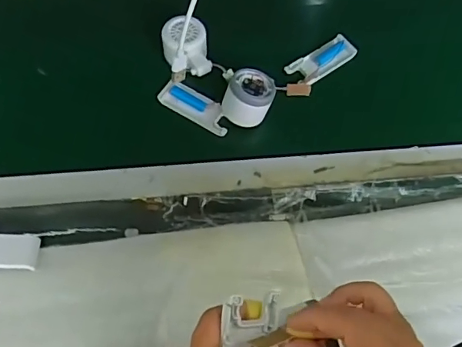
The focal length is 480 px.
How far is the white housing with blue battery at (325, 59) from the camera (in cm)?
68.3
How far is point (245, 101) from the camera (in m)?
0.60
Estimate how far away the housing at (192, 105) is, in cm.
64.3
